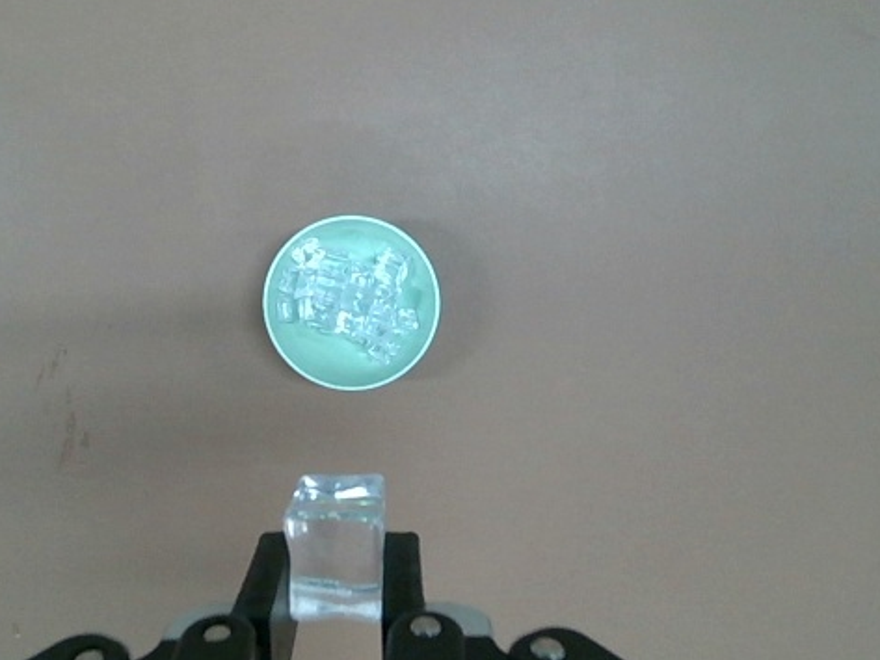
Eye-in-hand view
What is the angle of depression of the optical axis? ~79 degrees
